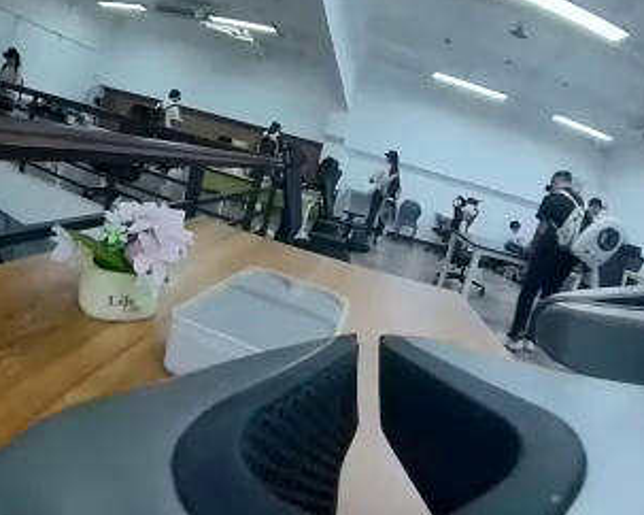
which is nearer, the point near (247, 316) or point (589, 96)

the point near (247, 316)

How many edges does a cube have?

Twelve edges

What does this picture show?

A gripper is held over a wooden table with a clear plastic container and a small pot of flowers, while several people stand or work in a large room behind it.

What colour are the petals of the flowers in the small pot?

The petals are pale pink.

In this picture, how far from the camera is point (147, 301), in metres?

0.49 metres

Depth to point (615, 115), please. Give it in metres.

3.67 metres

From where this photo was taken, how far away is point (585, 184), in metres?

4.43 metres

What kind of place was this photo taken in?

It was taken in a large indoor workspace with white walls and ceiling lights.

